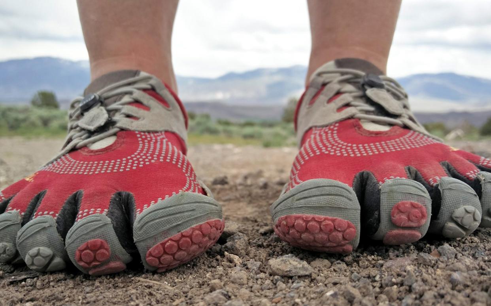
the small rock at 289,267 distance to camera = 20.5 centimeters
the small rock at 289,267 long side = 1.7 centimeters
